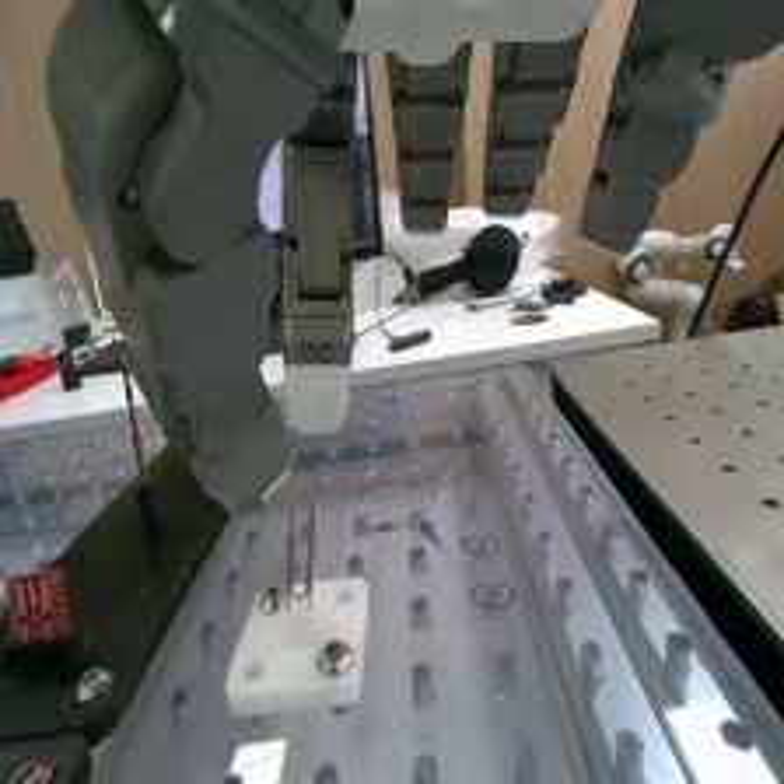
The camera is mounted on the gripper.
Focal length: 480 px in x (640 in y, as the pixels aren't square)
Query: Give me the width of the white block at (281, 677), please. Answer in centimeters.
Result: I'd say 4.0 cm.
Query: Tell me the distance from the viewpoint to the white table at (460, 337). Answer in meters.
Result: Approximately 0.708 m.
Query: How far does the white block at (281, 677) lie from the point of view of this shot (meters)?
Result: Close to 0.138 m.
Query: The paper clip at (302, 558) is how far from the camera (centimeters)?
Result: That's 19.6 cm.
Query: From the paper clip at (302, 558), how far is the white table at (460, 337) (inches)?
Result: ~21.3 in
